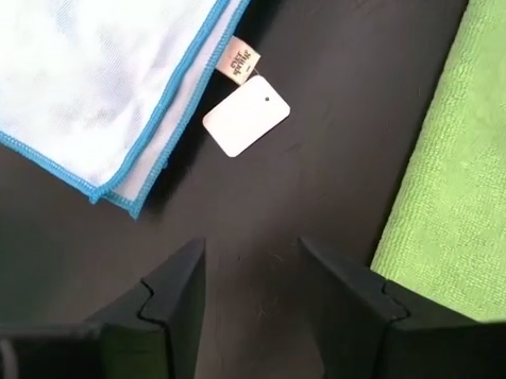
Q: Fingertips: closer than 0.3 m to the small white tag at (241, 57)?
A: Yep
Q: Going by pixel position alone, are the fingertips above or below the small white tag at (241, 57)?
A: Below
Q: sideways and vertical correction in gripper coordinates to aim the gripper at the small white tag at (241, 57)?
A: Right: 0.003 m / up: 0.063 m
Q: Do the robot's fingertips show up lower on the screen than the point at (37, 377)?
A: Nope
